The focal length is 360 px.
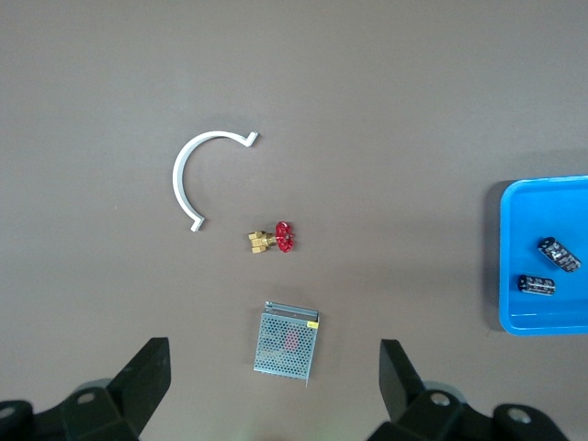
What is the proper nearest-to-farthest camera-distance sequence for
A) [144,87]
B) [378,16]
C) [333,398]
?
[378,16]
[144,87]
[333,398]

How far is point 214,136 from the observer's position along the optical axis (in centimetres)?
60.3

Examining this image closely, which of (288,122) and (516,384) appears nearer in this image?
(288,122)

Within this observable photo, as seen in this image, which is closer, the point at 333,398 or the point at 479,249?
the point at 479,249

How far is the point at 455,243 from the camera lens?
61.3 cm

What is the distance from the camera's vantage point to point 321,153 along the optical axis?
60.5 centimetres

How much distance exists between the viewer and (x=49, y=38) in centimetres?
60.6

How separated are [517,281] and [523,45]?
0.388 meters

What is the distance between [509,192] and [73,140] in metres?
0.747

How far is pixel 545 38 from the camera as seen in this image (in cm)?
55.7

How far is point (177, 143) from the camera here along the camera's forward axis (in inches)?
24.33

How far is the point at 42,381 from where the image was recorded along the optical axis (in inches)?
27.63

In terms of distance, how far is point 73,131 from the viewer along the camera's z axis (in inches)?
24.66

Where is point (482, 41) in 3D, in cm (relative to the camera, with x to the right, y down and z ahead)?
(29.7, -29.2, 56.4)

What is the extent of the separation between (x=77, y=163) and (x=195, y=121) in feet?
0.757

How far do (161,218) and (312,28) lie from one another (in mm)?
415

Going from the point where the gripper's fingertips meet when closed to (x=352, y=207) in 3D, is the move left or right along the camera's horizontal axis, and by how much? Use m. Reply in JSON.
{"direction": "right", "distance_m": 0.106}

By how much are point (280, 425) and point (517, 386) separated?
0.446 metres

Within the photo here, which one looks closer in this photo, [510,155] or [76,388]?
[510,155]

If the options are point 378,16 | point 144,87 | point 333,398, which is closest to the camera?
point 378,16

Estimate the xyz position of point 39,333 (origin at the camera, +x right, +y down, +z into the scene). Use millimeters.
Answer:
(-502, 212, 687)

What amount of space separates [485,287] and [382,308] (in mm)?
183

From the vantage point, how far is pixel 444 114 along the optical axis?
0.583 m

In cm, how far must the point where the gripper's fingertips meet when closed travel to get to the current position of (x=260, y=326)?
48.1

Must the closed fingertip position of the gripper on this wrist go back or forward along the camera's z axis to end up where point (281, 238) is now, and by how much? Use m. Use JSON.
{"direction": "forward", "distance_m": 0.419}

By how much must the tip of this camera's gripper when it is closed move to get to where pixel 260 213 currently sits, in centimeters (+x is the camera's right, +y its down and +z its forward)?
(-5.4, -8.1, 46.2)

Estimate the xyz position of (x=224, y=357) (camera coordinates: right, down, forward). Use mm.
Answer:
(-137, 252, 671)
